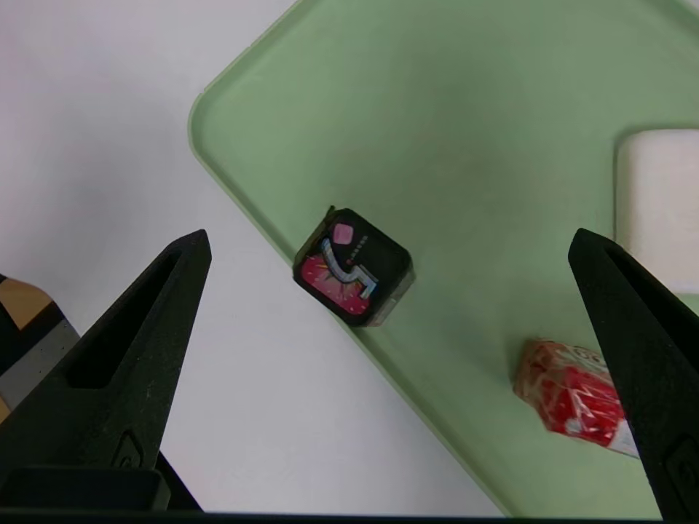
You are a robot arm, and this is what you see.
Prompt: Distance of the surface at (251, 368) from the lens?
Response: It's about 11.5 in away.

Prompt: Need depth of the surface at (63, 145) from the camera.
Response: 13.2 in from the camera.

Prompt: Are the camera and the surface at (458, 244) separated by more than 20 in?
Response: No

